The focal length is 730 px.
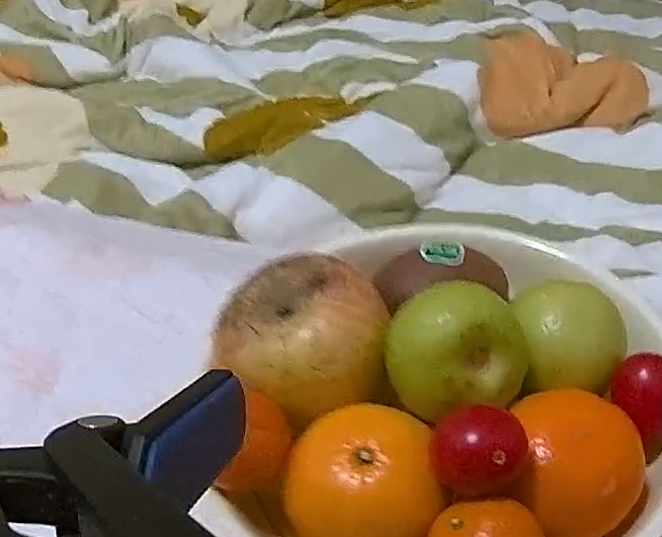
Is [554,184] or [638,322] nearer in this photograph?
[638,322]

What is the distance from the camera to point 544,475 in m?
0.23

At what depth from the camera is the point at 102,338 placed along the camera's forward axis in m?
0.36

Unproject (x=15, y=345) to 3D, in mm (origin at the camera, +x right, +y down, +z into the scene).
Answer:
(-166, 42, 360)

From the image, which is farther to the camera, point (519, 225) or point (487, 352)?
point (519, 225)

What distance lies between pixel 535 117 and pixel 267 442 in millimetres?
671

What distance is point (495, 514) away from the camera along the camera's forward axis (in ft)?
0.70

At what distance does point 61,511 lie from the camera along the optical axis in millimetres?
92

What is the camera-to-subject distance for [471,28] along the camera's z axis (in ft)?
3.33

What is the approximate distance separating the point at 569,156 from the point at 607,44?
286mm

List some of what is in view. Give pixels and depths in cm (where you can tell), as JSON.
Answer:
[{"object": "kiwi", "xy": [441, 270]}, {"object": "small red fruit", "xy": [477, 445], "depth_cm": 22.2}, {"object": "big blotchy apple", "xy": [302, 335], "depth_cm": 26.5}]

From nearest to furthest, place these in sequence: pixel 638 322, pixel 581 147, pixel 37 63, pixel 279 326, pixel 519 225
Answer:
pixel 279 326, pixel 638 322, pixel 519 225, pixel 581 147, pixel 37 63

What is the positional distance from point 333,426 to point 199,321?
13.7 cm

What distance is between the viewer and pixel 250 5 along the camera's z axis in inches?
43.99

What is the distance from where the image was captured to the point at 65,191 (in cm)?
78.7

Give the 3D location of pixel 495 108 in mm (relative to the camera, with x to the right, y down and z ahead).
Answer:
(186, -183, 815)

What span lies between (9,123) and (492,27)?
673 mm

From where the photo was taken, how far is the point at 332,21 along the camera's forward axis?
1.11 meters
